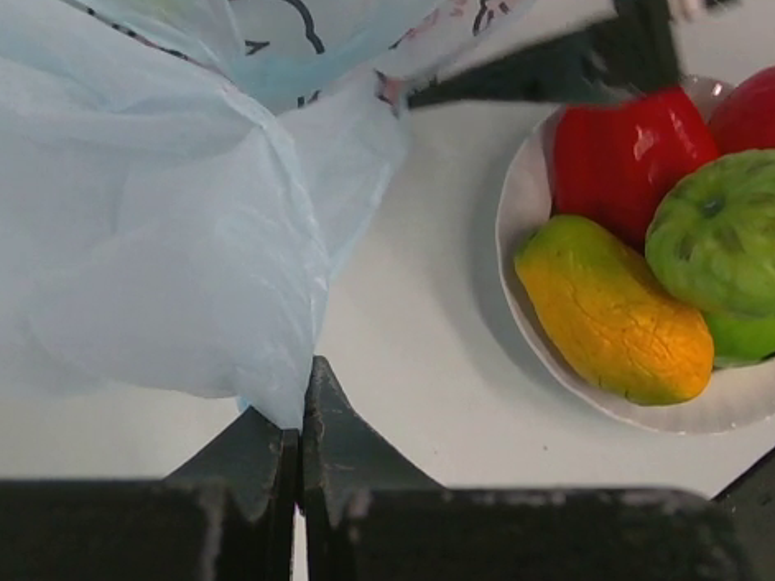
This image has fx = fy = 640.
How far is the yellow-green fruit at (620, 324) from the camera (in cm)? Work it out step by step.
Actual size ≈ 10.8 cm
Edge pixels: (530, 239), (696, 396)
Size in the image = sqrt((696 - 530)^2 + (396 - 239)^2) = 228 px
Distance = focal length * actual size / size in the image = 640 * 10.8 / 228 = 30.3 cm
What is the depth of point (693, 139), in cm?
31.9
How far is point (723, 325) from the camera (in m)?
0.310
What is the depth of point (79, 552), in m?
0.031
